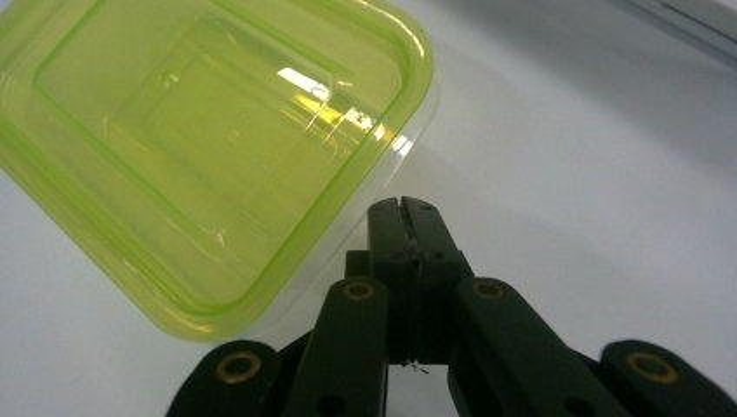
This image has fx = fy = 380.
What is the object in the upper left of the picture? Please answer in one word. Container
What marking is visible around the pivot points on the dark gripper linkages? The pivot points are marked by small brass-coloured rings.
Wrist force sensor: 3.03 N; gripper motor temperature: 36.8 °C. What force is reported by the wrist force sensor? The wrist force sensor reports a force of 3.03 N.
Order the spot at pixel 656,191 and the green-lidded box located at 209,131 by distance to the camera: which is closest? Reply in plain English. Looks like the spot at pixel 656,191.
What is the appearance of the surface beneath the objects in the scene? The surface is plain, smooth and whitish.
